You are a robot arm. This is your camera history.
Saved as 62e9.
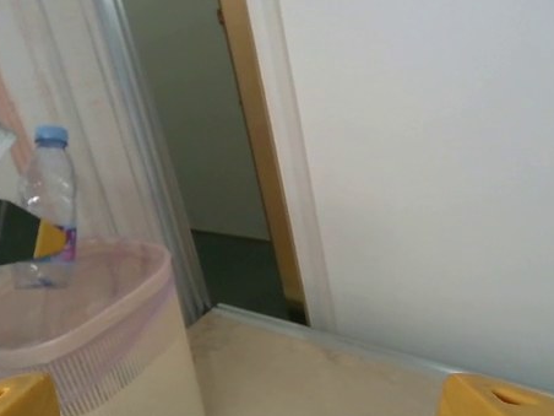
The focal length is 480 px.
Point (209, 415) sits seventy-five centimetres from the camera.
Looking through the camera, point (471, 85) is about sixty-four centimetres away.
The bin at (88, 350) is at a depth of forty-nine centimetres.
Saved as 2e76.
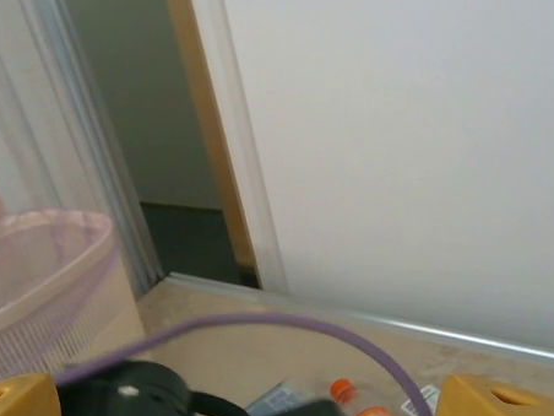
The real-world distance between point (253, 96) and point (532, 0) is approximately forty-two centimetres.
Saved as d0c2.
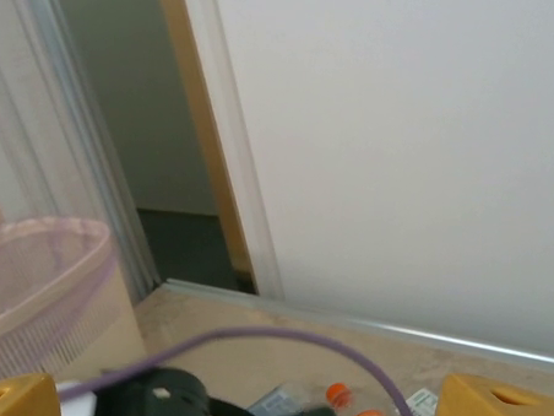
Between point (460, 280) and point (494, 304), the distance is six centimetres.
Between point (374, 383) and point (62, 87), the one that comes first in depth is point (374, 383).
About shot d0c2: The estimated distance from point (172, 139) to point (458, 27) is two hundred sixty centimetres.
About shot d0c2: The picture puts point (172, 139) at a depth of three hundred four centimetres.
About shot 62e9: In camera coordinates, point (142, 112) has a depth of ninety-three centimetres.
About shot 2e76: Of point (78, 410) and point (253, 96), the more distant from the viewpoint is point (253, 96).
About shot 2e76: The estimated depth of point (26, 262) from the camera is sixty-nine centimetres.
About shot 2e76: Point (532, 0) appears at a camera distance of fifty-six centimetres.
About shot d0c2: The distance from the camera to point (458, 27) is sixty-one centimetres.
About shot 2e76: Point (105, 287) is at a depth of fifty-six centimetres.
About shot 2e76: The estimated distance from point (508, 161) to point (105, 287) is fifty-four centimetres.
